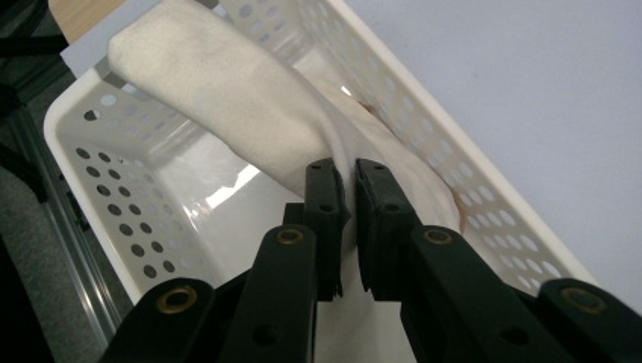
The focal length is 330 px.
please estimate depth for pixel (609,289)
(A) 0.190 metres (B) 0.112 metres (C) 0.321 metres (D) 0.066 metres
(A)

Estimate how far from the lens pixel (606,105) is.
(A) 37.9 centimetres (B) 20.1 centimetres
(B)

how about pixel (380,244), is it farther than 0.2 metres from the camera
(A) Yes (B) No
(B)

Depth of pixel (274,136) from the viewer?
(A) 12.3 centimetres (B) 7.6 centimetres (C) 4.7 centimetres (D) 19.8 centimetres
(A)

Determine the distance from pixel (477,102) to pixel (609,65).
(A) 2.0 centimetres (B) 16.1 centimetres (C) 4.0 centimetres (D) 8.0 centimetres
(D)

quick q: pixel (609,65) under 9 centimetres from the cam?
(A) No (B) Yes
(A)

